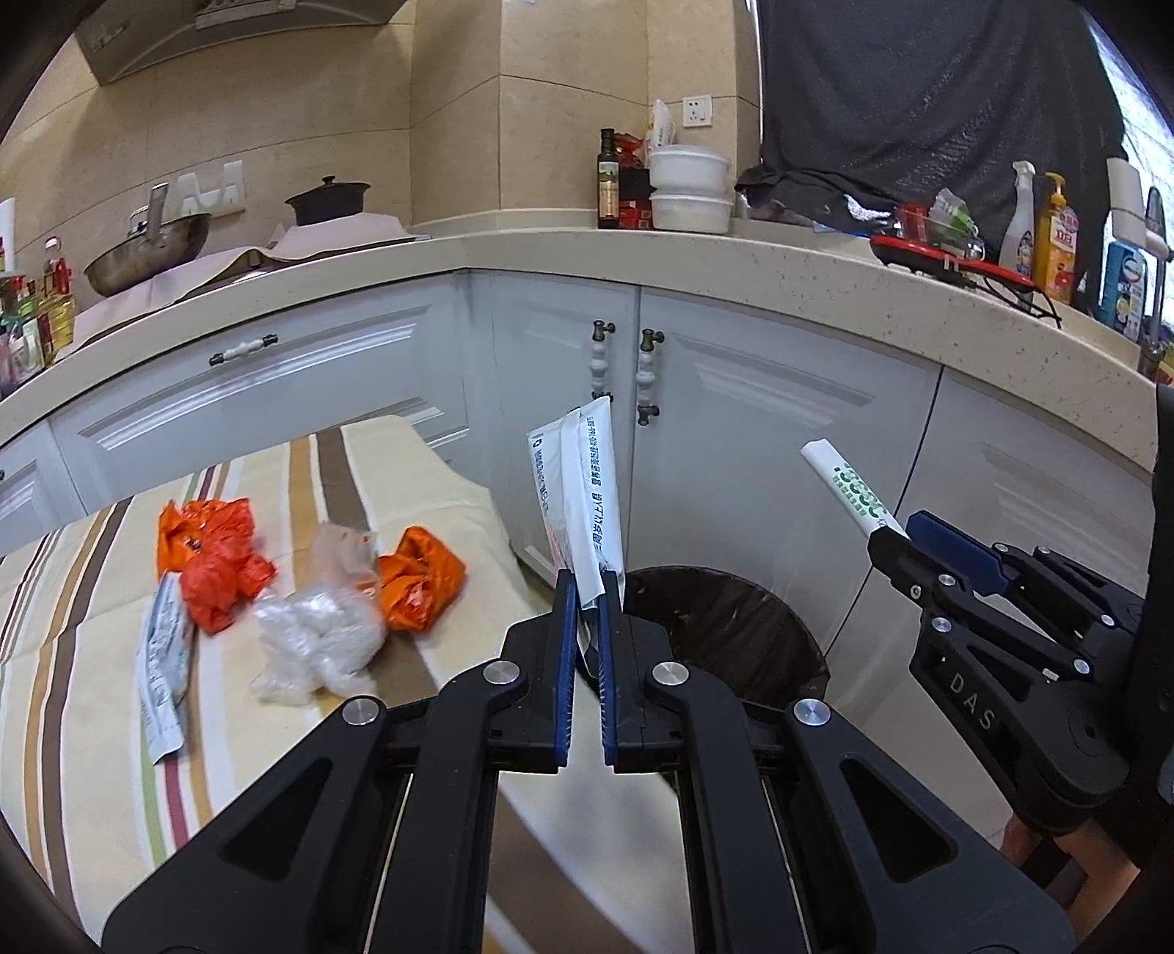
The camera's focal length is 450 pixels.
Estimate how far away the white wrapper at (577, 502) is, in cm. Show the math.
Real span ~ 2.5 cm
Edge pixels: (541, 506), (617, 499)
Span in pixels = sqrt((617 - 541)**2 + (506 - 499)**2) = 76 px
Depth = focal length * real span / span in pixels = 450 * 2.5 / 76 = 14.8 cm
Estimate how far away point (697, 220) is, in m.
0.80
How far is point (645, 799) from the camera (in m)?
0.14
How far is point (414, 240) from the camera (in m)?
0.69
